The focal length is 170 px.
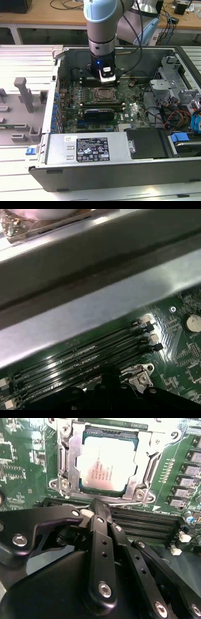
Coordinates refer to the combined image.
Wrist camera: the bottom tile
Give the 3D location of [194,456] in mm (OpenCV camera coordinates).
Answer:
(72, -48, 132)

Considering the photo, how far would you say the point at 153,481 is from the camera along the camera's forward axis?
154 mm

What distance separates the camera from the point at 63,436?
129 millimetres

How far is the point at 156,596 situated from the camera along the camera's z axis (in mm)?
74

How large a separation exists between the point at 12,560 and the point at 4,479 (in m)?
0.13

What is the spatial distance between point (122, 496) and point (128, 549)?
0.234 feet

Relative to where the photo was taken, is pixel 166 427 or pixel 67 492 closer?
pixel 166 427

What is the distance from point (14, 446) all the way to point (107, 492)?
93 millimetres

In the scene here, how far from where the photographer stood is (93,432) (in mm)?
125

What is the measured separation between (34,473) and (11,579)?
0.389 feet

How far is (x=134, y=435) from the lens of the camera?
0.13 m

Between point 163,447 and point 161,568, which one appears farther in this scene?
point 163,447

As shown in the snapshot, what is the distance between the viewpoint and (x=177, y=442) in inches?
5.21

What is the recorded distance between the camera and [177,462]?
0.468ft

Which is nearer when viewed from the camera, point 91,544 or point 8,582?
point 8,582

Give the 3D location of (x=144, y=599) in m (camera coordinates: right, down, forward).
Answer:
(0.018, 0.034, 0.070)

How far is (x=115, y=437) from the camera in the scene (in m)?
0.13
